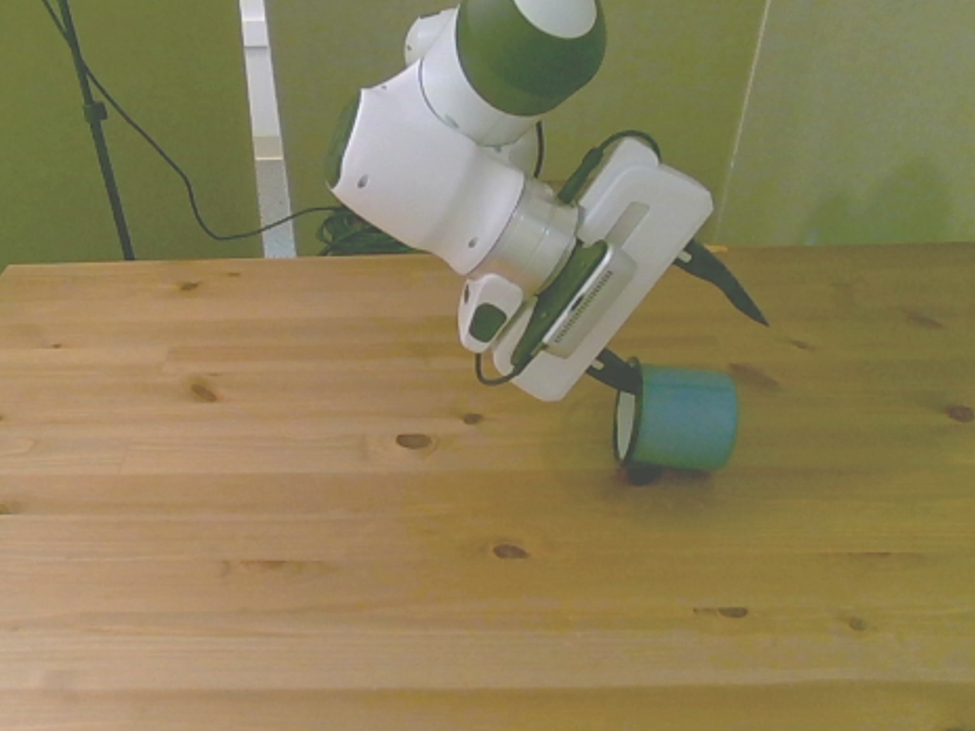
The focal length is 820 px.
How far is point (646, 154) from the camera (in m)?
0.572
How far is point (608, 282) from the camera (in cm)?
60.1
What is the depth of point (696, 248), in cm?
59.3
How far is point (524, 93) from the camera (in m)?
0.520
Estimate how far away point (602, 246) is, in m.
0.592
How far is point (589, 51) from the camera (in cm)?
51.7
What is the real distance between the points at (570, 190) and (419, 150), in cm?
11.6
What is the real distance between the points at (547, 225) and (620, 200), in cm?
5.5
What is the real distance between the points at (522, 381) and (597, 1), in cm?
27.7
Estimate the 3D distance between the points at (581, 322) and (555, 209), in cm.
9.4
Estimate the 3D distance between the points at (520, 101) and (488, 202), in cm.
7.0
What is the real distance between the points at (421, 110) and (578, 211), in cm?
13.4
